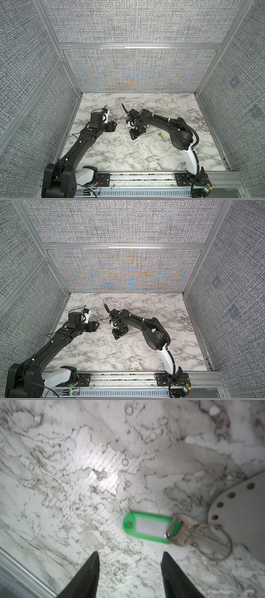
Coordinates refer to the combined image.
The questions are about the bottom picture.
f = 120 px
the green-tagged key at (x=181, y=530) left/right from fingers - 0.041m to the right
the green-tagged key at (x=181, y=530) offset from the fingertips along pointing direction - 0.008m
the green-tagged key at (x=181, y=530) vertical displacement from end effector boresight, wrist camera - 0.020m up
